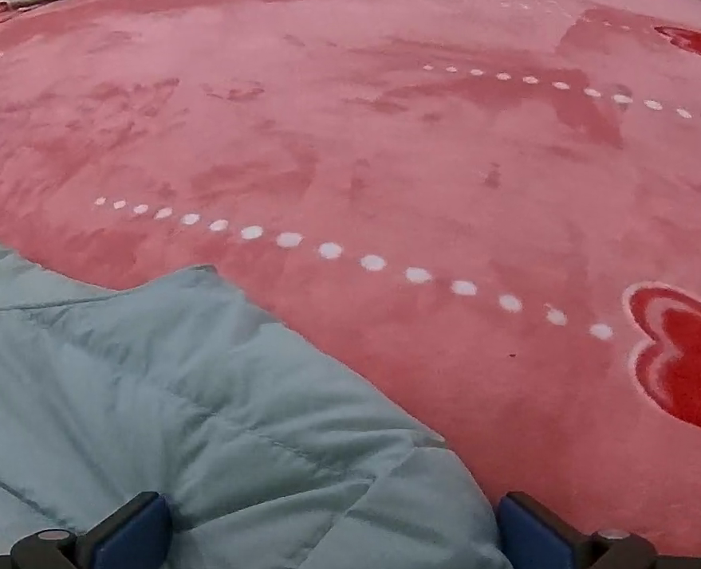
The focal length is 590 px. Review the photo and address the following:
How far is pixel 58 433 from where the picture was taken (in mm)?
133

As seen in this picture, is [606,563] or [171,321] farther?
[171,321]

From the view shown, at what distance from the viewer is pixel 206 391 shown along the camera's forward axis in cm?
13.1

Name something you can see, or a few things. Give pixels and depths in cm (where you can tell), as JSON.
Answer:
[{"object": "pink plush bedspread", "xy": [446, 136]}, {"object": "pale blue quilted jacket", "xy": [64, 400], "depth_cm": 13.8}]

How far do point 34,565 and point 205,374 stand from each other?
0.065m

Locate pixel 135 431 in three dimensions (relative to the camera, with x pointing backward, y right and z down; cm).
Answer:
(-12.9, -5.0, 3.3)

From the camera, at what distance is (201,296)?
0.152 meters

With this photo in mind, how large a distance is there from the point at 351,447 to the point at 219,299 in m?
0.058

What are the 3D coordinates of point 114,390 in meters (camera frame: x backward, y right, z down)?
(-0.137, -0.058, 0.024)

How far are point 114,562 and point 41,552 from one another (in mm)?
17

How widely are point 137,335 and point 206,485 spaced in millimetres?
47

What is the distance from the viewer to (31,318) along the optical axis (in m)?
0.156

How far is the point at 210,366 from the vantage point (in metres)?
0.135

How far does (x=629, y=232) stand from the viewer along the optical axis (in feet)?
0.691

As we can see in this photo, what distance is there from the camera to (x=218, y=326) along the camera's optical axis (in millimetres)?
144

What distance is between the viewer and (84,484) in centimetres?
12.4
